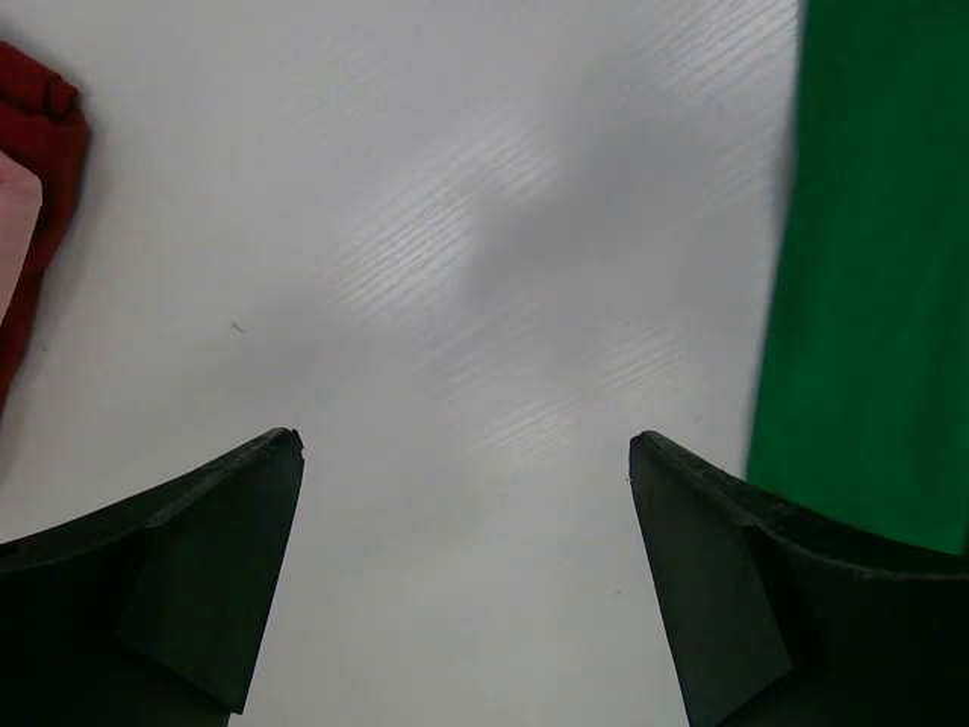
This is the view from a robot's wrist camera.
How far forward of the tool tip is the green cloth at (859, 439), along the tool axis?
2.2 inches
The green cloth, left or right of the fingertips, and how much?
6.6 inches to the right
